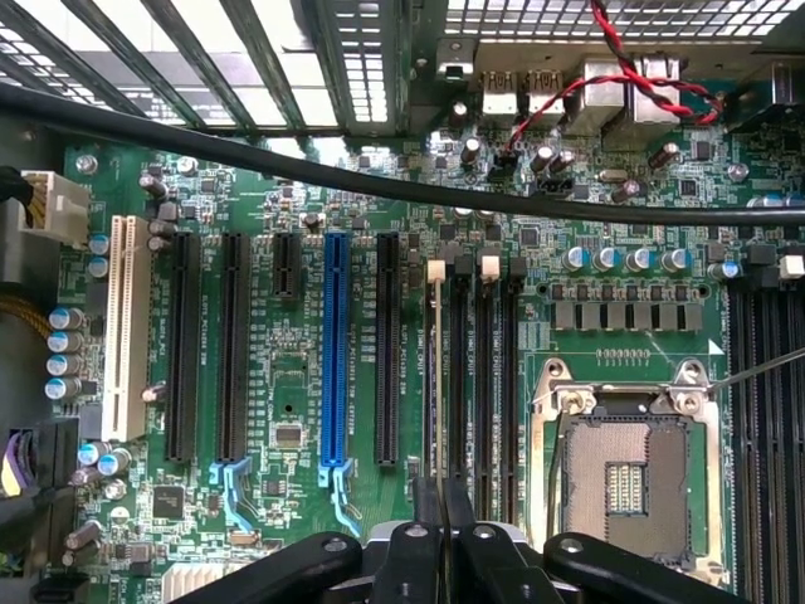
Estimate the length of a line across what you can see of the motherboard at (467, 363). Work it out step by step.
Real span ≈ 26.7 cm
Edge pixels: (58, 372), (727, 358)
Span in pixels = √((727 − 58)² + (372 − 358)²) = 669 px
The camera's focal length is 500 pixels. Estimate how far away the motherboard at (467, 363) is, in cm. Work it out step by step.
Distance from the camera = focal length × real span ÷ span in pixels = 500 × 26.7 ÷ 669 = 20.0 cm
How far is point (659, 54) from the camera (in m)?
0.17
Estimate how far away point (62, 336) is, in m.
0.19
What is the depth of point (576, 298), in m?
0.20
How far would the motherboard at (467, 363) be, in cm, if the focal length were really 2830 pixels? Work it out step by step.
Distance from the camera = focal length × real span ÷ span in pixels = 2830 × 26.7 ÷ 669 = 112.9 cm
